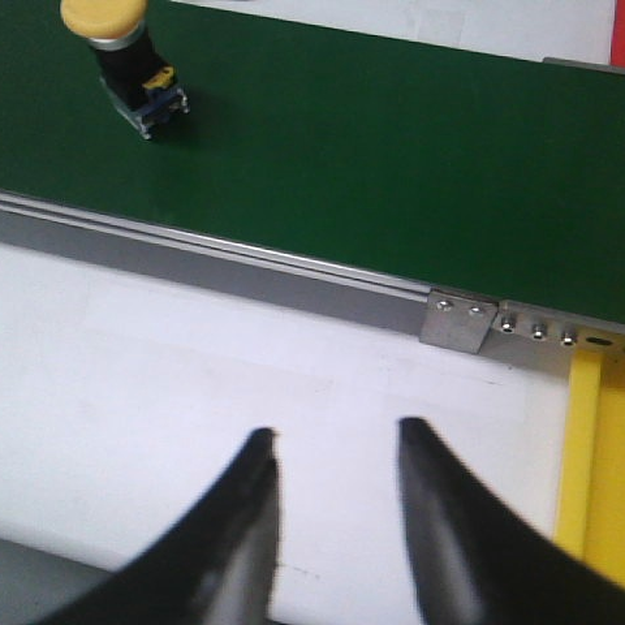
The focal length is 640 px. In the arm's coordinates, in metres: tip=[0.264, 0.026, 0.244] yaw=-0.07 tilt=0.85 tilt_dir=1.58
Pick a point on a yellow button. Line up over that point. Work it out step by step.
Yellow button: pixel (111, 26)
Where the gripper would land: (386, 577)
Error right in the picture ≈ -0.100 m
Error up in the picture ≈ 0.211 m
Picture right, in the arm's axes = (cos(yaw), sin(yaw)) = (cos(-0.07), sin(-0.07)) = (0.998, -0.070)
Picture up, in the arm's axes = (-sin(yaw), cos(yaw)) = (0.070, 0.998)
Move = error right * picture right + error up * picture up = -0.100 * (0.998, -0.070) + 0.211 * (0.070, 0.998) = (-0.085, 0.218) m
Goal = tip + move = (0.264, 0.026) + (-0.085, 0.218) = (0.179, 0.244) m
Distance to move = sqrt((-0.085)^2 + 0.218^2) = 0.234 m
Lined up already (within 0.02 m)? 0.234 >= 0.02, so no
